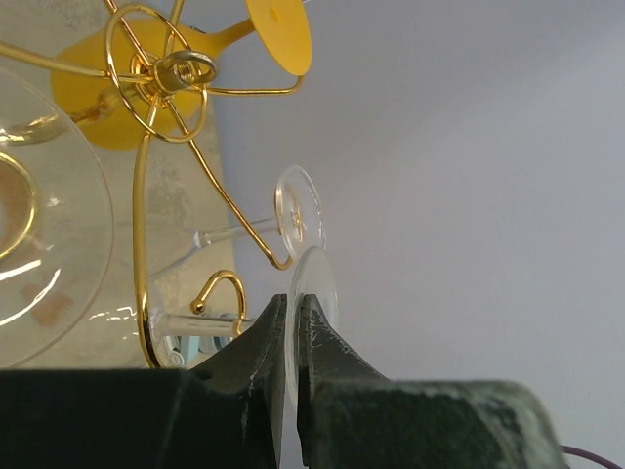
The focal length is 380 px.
<question>In terms of depth, which comes first from the camera: pixel (270, 152) or pixel (109, 285)?</question>
<answer>Pixel (109, 285).</answer>
<question>the camera and pixel (20, 277) more than 2.6 in apart?</question>
<answer>Yes.</answer>
<question>Which is nearer in depth, pixel (253, 123) or pixel (456, 319)?</question>
<answer>Pixel (456, 319).</answer>
<question>How long would a straight line from pixel (270, 152) to pixel (564, 20) be?</question>
<answer>About 19.8 in.</answer>
<question>Distance of pixel (318, 47) from camera < 20 in?</question>
<answer>No.</answer>
